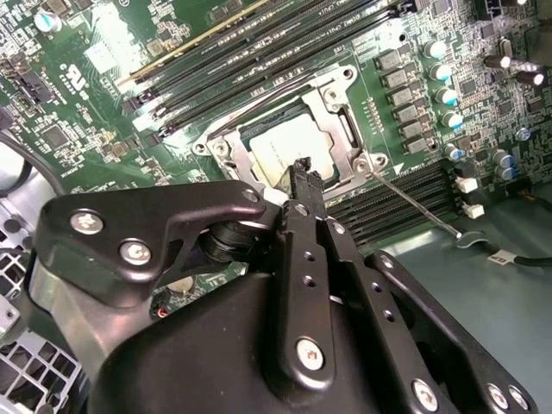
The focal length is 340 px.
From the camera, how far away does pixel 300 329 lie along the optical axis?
0.230ft

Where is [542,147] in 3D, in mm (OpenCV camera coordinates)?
(163, -35, 205)

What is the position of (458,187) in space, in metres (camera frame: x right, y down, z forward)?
(0.110, -0.011, 0.203)

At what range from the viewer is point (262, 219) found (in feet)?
0.39

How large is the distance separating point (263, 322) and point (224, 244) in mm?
43

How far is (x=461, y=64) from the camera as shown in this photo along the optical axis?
0.18 meters

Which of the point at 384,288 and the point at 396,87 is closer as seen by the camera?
the point at 384,288

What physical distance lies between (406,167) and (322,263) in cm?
13.9

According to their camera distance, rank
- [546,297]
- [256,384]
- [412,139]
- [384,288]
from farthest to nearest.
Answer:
[412,139]
[546,297]
[384,288]
[256,384]

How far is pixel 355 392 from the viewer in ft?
0.22

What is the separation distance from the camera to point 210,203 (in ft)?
0.34

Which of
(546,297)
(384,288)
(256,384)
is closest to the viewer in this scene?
(256,384)

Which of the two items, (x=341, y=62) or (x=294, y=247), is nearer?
(x=294, y=247)

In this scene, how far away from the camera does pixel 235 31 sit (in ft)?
0.57

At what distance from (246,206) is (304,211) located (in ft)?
0.09

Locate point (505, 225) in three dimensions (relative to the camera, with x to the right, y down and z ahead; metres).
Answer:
(0.142, 0.012, 0.207)

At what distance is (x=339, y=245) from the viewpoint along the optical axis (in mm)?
114

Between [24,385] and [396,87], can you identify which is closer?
[396,87]

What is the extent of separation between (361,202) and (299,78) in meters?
0.09

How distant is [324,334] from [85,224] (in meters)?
0.06

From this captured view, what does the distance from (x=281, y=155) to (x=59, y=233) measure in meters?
0.14

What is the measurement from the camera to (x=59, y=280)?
0.233 ft

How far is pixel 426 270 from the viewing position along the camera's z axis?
21.3 centimetres
